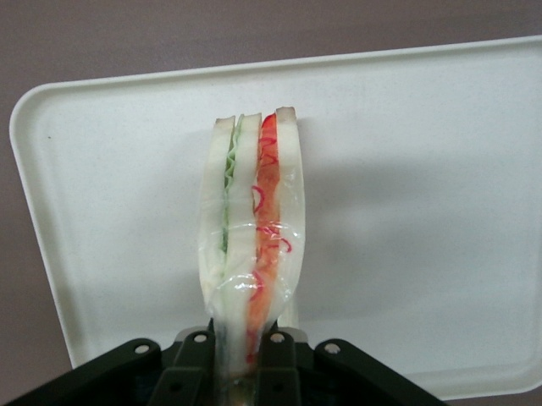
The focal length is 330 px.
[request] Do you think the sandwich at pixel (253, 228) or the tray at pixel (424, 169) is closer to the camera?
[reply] sandwich
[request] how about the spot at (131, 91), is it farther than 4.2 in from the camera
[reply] yes
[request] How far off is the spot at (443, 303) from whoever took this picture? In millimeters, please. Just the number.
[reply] 256
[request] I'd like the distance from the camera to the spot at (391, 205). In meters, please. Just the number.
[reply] 0.238
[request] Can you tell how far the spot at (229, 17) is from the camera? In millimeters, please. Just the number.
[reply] 209
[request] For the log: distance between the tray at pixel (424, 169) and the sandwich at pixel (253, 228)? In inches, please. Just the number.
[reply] 6.1
